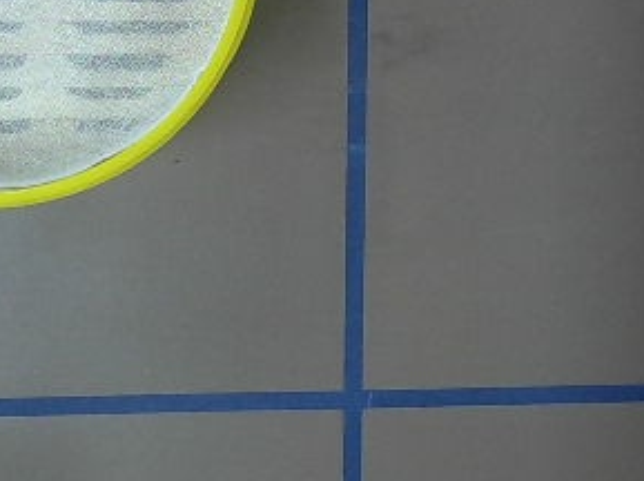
Measured from the camera, the surface at 486,263 is 54.7 cm away.
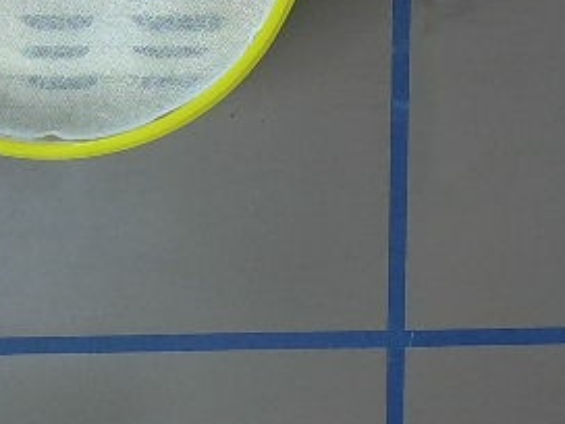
Measured from the camera, the surface at 385,267 is 54.6 cm away.
